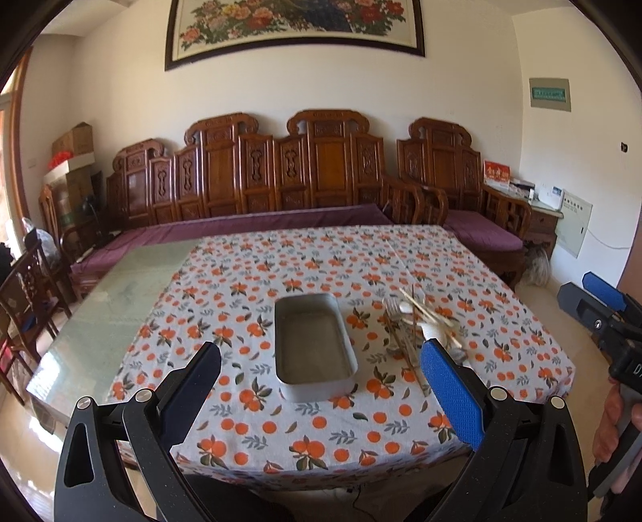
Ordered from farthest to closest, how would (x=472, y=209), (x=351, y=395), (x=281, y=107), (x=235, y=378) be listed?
1. (x=472, y=209)
2. (x=281, y=107)
3. (x=235, y=378)
4. (x=351, y=395)

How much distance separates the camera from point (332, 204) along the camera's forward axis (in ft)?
4.969

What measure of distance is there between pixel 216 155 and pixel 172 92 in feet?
2.135

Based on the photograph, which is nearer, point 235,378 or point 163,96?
point 235,378

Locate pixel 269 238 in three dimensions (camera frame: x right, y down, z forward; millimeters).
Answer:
(-181, -123, 861)

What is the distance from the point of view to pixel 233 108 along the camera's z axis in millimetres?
1272

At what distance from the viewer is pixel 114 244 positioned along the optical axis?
3.925ft

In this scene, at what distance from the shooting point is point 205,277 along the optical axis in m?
0.653

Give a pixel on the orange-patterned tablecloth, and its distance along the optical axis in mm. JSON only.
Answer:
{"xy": [321, 265], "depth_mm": 696}

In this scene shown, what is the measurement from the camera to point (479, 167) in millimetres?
1451

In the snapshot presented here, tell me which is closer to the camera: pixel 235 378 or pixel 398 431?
pixel 398 431

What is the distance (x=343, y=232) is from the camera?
88.9 centimetres

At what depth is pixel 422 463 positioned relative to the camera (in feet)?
0.943

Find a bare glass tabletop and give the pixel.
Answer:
(116, 297)

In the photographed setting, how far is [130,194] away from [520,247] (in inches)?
103.15

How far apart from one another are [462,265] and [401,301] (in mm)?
302

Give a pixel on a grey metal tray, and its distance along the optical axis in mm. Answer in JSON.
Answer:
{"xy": [315, 345], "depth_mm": 445}

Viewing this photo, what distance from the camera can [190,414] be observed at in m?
0.076

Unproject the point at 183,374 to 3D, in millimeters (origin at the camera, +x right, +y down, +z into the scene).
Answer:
(-54, 40, 81)

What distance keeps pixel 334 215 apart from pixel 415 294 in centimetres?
88.4
